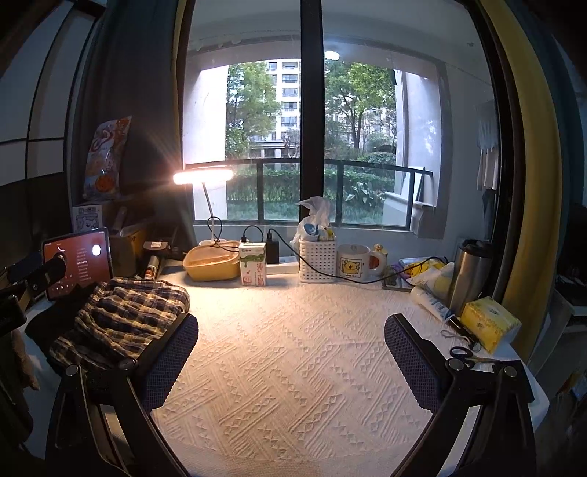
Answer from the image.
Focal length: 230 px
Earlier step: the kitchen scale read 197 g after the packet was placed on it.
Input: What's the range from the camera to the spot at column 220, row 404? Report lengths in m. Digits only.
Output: 0.25
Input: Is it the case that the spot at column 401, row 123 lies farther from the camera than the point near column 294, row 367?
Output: Yes.
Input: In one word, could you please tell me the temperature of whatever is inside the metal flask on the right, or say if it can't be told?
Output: Unknown
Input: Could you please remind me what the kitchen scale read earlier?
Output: 197 g
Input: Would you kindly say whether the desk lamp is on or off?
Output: The desk lamp is switched on.
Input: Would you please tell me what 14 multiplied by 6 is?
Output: It is 84
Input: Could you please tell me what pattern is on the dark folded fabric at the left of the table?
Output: A plaid check pattern
